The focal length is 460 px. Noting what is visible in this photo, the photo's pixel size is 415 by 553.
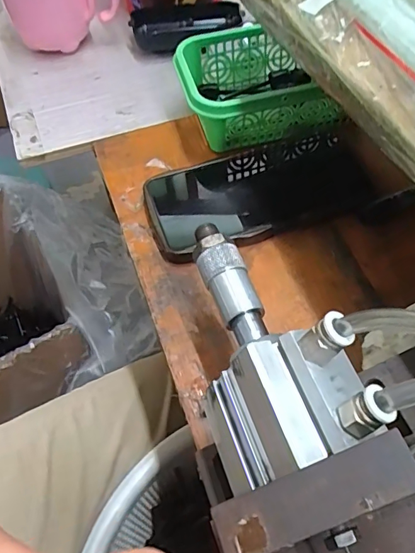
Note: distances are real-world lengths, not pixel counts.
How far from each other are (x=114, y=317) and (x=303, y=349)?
387 mm

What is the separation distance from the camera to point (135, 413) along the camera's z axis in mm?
436

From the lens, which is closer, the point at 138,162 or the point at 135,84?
the point at 138,162

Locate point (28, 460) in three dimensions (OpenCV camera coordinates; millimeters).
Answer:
(-154, 158, 392)

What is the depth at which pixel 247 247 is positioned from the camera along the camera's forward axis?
0.328 metres

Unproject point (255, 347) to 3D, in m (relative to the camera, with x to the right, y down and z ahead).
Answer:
(0.019, 0.029, 0.187)

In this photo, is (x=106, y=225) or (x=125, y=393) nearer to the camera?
(x=125, y=393)

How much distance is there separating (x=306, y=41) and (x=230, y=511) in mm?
224

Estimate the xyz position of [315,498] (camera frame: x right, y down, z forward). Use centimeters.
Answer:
(3.6, 7.4, 15.2)

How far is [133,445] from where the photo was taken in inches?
16.58

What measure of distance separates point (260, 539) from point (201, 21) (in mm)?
471

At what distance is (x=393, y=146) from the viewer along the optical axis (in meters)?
0.201

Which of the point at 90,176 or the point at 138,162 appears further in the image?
the point at 90,176

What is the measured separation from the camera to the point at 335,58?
0.227 metres

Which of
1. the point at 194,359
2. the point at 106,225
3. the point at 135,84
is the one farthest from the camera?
the point at 106,225

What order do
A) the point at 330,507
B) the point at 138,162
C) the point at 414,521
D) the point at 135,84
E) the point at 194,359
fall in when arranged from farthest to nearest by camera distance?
the point at 135,84, the point at 138,162, the point at 194,359, the point at 414,521, the point at 330,507

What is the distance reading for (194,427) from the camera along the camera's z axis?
10.44 inches

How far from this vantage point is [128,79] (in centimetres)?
44.3

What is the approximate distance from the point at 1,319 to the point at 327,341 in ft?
2.794

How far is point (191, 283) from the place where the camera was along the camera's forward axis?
1.038 ft

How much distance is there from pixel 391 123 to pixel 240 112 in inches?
6.10

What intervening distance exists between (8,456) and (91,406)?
80mm

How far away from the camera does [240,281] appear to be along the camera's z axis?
0.232 meters
